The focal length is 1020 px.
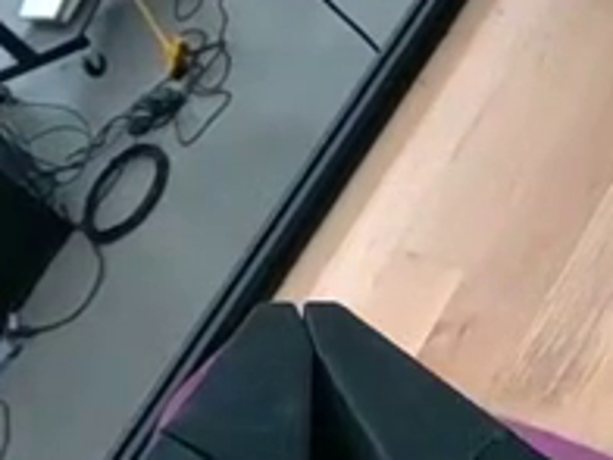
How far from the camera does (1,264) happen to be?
2.507 metres

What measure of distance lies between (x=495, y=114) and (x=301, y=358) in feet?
1.529

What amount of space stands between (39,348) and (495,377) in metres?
2.060

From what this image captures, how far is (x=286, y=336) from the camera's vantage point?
0.309 ft

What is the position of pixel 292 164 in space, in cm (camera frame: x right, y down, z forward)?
(-3.7, -14.2, 218.4)

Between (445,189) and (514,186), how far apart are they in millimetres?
40

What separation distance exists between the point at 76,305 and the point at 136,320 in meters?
0.262

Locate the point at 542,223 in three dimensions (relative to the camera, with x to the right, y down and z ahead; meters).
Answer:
(0.105, -0.003, 0.475)

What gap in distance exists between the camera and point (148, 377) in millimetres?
2038

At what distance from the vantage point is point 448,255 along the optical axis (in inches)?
19.65

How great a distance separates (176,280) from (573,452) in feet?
6.036

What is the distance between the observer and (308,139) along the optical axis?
2.197m

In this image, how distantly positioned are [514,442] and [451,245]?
430 mm

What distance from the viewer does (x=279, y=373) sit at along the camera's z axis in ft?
0.278

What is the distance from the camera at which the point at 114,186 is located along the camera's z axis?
2608mm

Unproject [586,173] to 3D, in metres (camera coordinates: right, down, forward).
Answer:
(0.125, -0.026, 0.477)

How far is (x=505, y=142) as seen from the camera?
522 mm

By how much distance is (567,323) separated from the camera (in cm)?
43.5
